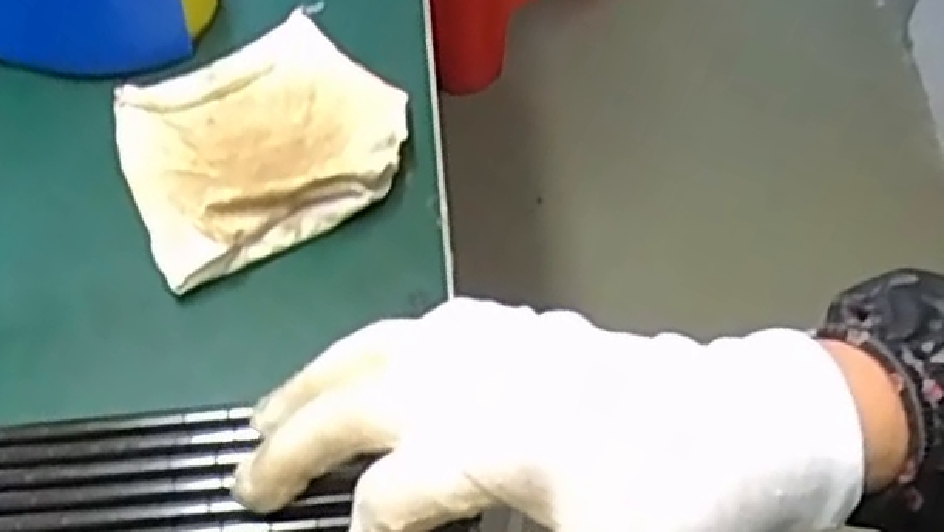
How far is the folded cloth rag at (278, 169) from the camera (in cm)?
39.3
